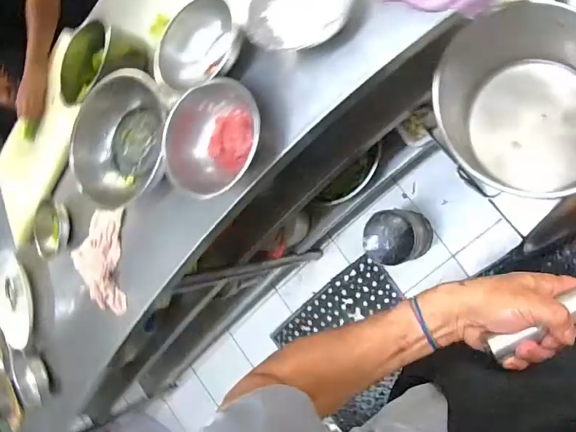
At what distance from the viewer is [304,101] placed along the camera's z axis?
2.157 feet

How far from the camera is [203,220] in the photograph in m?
0.77

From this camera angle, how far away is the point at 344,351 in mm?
407

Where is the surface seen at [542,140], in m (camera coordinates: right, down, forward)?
(0.570, -0.190, 0.908)

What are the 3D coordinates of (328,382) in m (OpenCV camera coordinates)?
(0.034, 0.158, 0.409)

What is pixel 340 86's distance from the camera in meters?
0.62

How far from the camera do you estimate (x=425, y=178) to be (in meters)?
1.32

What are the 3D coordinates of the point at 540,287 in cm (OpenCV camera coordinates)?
(22.0, 6.1, 34.5)

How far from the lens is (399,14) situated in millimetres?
566

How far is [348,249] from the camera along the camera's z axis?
4.862ft

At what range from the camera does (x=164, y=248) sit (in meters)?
0.81

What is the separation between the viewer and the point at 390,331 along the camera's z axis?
1.311 feet

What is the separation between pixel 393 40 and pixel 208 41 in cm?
31.6
